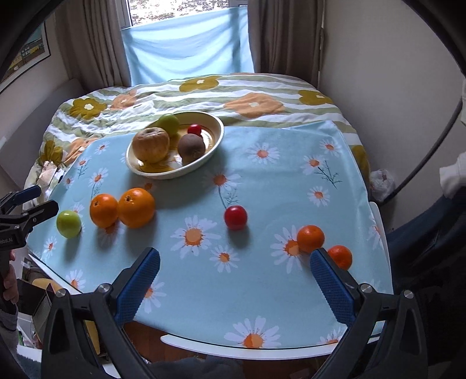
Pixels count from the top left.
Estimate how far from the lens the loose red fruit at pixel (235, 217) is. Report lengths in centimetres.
Roughly 22.4 centimetres.

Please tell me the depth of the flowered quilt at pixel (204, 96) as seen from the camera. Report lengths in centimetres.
It's roughly 85.7 centimetres from the lens.

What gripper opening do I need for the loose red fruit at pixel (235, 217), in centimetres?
Somewhere near 3.0 centimetres.

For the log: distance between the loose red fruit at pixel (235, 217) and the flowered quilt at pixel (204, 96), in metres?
The distance is about 0.878 metres.

